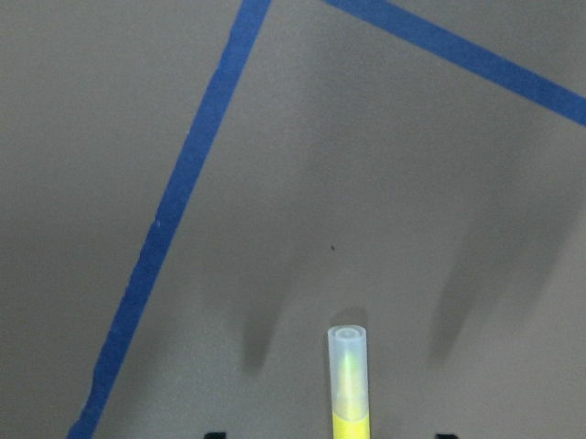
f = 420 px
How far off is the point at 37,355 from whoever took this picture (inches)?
7 in
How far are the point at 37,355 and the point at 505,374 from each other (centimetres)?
20 cm
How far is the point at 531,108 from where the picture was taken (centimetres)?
17 cm
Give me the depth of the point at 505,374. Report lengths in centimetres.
19 cm
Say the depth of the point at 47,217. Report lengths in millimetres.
169 mm
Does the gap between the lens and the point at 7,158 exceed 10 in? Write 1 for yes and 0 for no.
0
